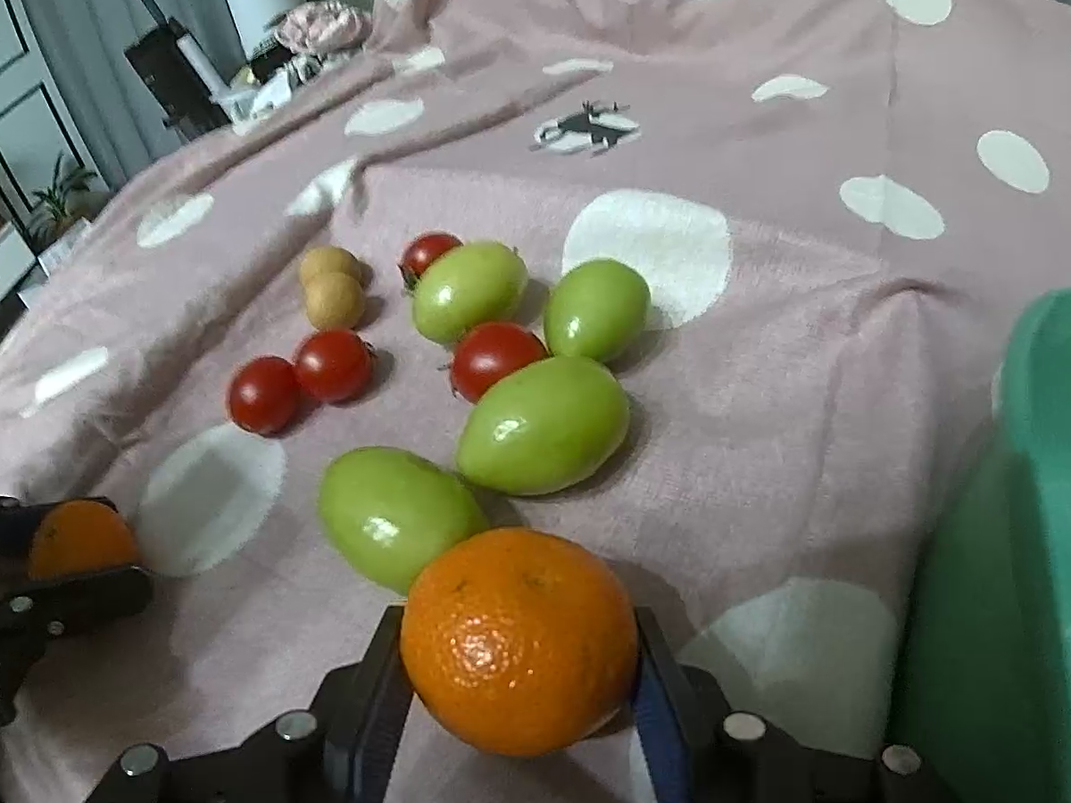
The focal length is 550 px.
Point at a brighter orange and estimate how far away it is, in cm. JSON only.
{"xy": [519, 627], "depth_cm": 9.5}
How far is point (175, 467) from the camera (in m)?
0.19
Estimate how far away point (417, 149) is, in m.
0.28
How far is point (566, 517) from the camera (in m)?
0.16
